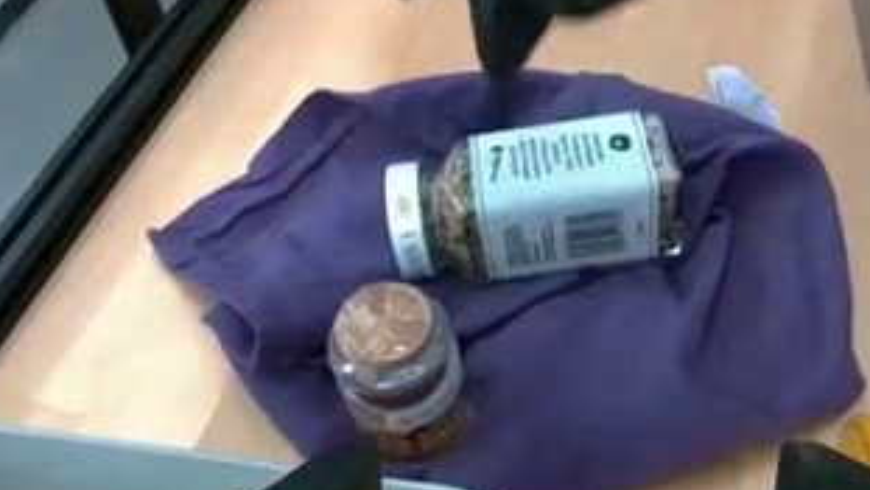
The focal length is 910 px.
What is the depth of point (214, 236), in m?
0.38
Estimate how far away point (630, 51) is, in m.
0.43
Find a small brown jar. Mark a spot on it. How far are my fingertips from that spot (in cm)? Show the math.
Where the fingertips would meet: at (560, 485), depth ≈ 11.0 cm
Small brown jar: at (390, 354), depth ≈ 27.5 cm
Forward = object depth - fingertip depth = 27.5 - 11.0 = 16.5 cm
Right of the fingertips ≈ -3.6 cm
Down from the fingertips ≈ -1.1 cm
Distance = √(forward² + right² + down²) = √(16.5² + (-3.6)² + (-1.1)²) = 16.9 cm
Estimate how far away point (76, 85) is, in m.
1.77
